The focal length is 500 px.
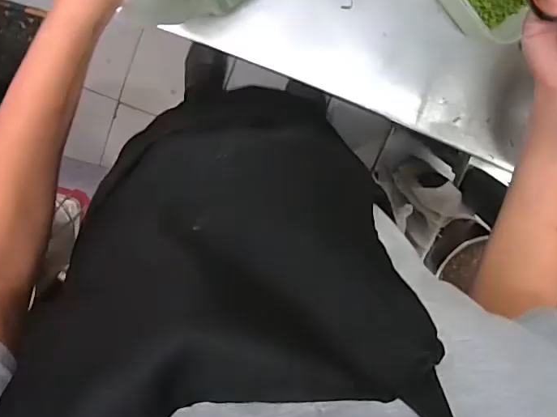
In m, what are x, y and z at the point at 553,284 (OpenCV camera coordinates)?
(0.264, 0.080, 0.428)

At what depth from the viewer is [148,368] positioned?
195 mm

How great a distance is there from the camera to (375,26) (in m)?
0.619

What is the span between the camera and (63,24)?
29.1 cm

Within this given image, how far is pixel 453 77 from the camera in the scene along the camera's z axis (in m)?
0.632

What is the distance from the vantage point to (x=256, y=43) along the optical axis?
615 millimetres

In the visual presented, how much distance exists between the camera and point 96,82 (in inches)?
56.13

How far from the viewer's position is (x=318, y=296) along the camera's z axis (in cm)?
25.1

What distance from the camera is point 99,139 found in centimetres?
153.0

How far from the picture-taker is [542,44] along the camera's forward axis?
415 mm
